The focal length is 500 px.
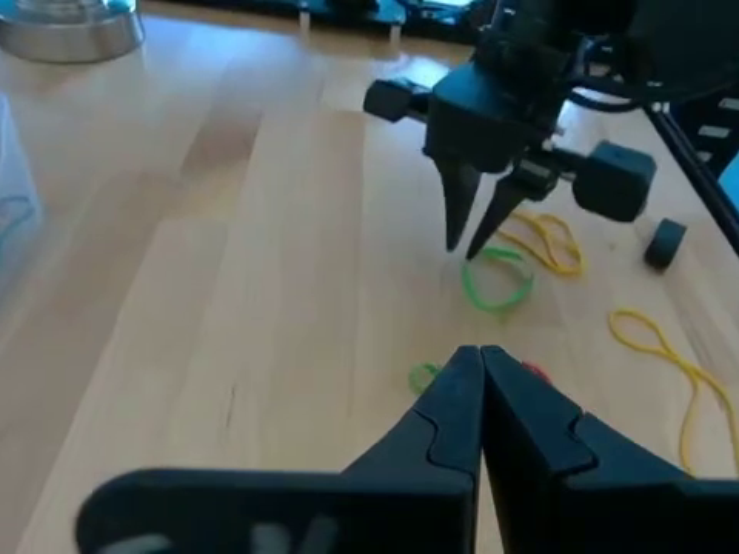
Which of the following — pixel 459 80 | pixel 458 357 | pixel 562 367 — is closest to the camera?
pixel 458 357

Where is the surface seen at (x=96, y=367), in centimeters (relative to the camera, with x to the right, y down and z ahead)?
(-14.7, 4.9, 28.4)

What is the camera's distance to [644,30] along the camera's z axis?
20.4 centimetres

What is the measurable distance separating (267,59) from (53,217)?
282mm

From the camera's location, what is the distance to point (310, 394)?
283mm

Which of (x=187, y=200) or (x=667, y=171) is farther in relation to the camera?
(x=667, y=171)

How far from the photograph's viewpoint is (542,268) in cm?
36.9

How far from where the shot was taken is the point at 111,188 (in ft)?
1.246

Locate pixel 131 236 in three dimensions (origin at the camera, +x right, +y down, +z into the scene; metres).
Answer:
(-0.158, -0.027, 0.351)

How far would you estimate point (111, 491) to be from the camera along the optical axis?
0.123 feet

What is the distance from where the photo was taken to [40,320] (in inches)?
11.80

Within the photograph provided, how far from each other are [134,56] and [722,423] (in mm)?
589

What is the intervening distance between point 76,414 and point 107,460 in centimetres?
3.2

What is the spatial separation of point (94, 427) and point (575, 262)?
332mm

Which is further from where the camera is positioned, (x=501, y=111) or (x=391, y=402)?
(x=391, y=402)

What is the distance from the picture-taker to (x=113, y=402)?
27.1 centimetres

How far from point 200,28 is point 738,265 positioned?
588mm

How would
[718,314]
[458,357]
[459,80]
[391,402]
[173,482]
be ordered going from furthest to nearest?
1. [718,314]
2. [391,402]
3. [459,80]
4. [458,357]
5. [173,482]

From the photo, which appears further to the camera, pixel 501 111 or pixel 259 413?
pixel 259 413

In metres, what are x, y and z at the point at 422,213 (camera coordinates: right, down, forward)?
(0.043, -0.051, 0.397)

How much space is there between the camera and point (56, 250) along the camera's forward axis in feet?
1.101

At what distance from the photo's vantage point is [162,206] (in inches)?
14.64

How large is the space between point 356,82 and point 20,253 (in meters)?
0.339
